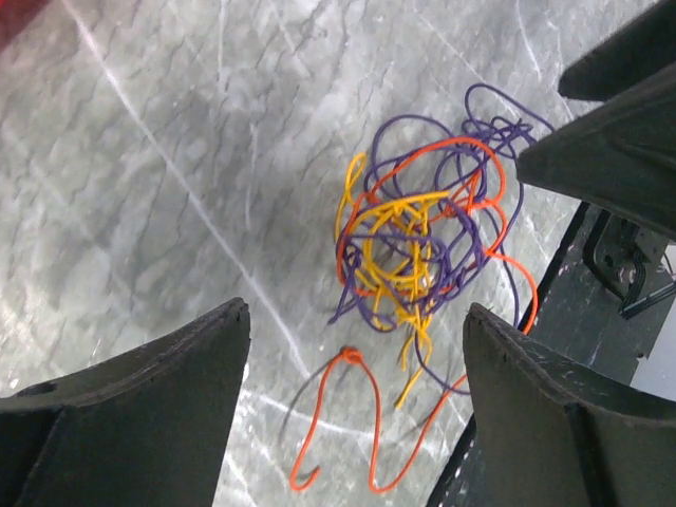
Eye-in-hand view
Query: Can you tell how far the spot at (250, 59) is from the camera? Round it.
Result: 20 cm.
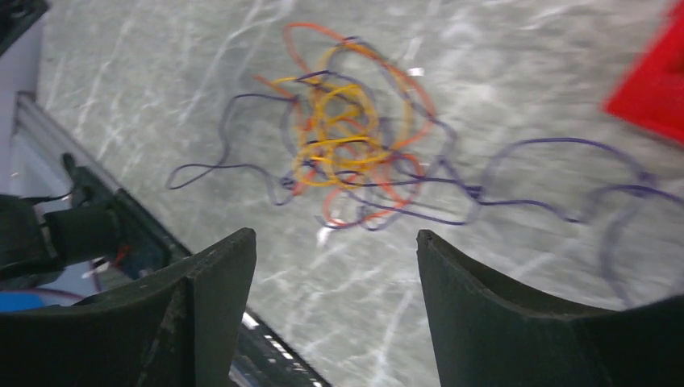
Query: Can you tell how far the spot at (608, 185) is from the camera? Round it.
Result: 19 cm.
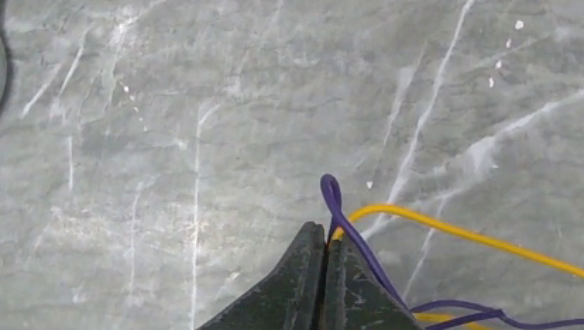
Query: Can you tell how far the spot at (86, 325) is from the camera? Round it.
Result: 23 cm.
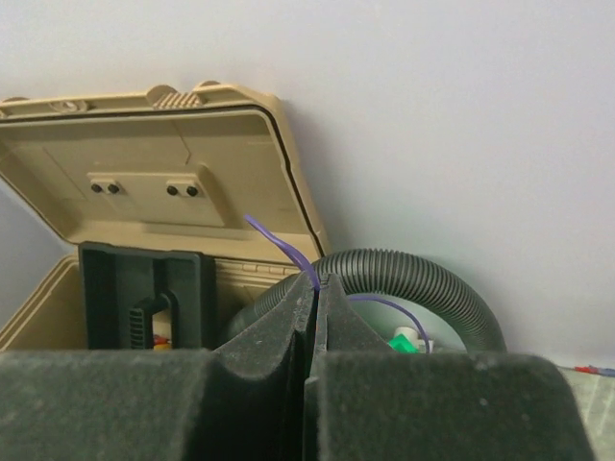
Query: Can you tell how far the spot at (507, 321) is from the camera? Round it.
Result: 50 cm.
